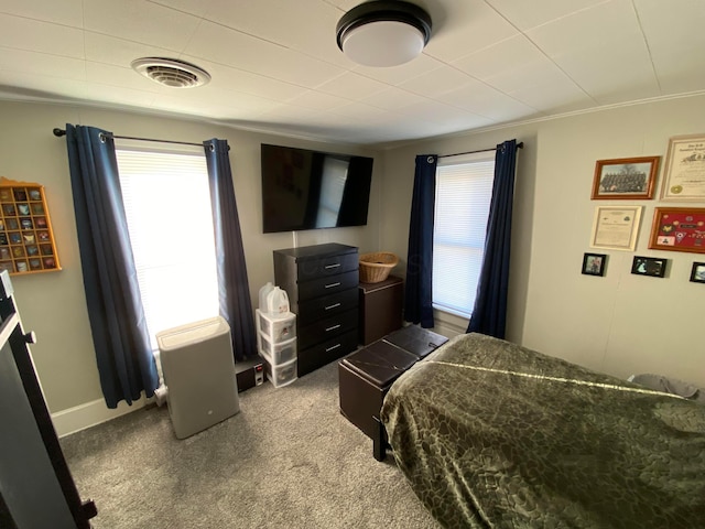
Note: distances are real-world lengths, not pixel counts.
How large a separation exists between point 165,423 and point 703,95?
408 cm

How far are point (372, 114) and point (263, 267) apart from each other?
66.8 inches

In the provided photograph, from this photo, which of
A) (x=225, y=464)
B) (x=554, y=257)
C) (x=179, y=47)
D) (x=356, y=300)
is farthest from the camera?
(x=356, y=300)

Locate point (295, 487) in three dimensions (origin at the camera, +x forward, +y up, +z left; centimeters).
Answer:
(162, -128, 33)

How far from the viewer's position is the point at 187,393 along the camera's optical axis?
193cm

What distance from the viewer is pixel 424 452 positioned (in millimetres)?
1409

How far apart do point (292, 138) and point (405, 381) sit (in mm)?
2463

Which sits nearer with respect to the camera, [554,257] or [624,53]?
[624,53]

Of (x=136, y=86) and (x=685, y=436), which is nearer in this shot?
(x=685, y=436)

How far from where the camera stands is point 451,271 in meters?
3.13

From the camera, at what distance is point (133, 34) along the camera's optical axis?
1.03m

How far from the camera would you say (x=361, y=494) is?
1.58 metres

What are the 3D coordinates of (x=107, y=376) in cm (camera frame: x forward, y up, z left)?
(200, -79, 174)

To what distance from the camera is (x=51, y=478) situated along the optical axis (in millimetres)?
1057

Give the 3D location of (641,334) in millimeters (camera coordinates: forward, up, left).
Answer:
(1947, -484, -2002)

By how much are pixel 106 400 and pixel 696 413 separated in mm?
3490

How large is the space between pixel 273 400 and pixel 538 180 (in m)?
2.85

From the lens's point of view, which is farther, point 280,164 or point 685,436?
point 280,164

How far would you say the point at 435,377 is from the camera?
1639 mm

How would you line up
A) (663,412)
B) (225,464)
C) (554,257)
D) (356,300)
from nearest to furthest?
(663,412) < (225,464) < (554,257) < (356,300)

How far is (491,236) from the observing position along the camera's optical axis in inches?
101

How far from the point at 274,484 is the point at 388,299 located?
80.6 inches

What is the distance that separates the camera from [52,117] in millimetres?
1741
